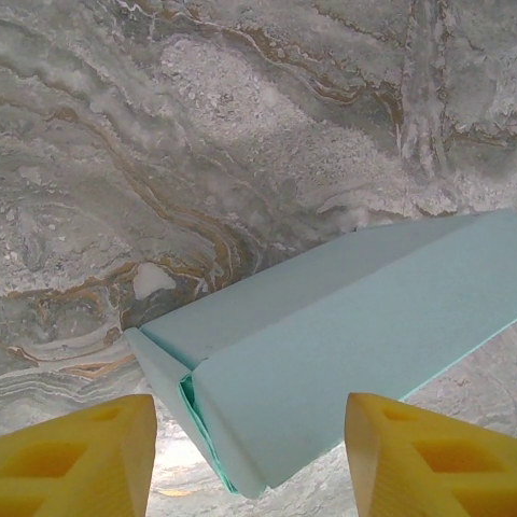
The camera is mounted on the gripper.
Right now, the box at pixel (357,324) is 2.3 in from the gripper tips.
